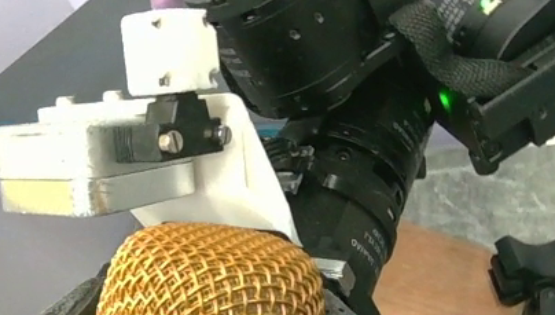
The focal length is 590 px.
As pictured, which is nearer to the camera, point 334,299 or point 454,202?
point 334,299

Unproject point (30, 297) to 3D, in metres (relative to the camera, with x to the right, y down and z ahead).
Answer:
(-0.315, 0.178, 0.722)

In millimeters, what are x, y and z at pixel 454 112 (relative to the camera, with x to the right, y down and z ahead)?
(67, -17, 236)

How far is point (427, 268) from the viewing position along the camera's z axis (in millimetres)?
609

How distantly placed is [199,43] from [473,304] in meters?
0.49

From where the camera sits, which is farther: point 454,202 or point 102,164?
point 454,202

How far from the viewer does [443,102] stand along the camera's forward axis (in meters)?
0.24

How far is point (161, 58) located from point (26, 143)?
0.04 metres

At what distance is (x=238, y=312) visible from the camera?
9.9cm

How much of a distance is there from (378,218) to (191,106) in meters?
0.09

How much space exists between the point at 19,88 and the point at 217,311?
534mm

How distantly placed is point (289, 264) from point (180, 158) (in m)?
0.05

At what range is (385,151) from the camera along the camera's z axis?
8.93 inches

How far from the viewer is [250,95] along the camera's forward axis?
0.23m

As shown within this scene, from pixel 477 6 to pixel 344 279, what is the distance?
0.420 ft

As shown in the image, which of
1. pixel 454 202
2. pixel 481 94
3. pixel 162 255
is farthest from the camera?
pixel 454 202

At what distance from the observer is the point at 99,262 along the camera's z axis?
836mm

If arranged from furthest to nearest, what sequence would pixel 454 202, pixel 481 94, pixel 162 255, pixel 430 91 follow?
pixel 454 202, pixel 430 91, pixel 481 94, pixel 162 255

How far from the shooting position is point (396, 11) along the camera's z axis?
0.721 feet

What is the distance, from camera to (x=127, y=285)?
0.10 meters

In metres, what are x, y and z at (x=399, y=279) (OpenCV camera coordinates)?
(0.124, 0.127, 0.610)

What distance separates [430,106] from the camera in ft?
0.82
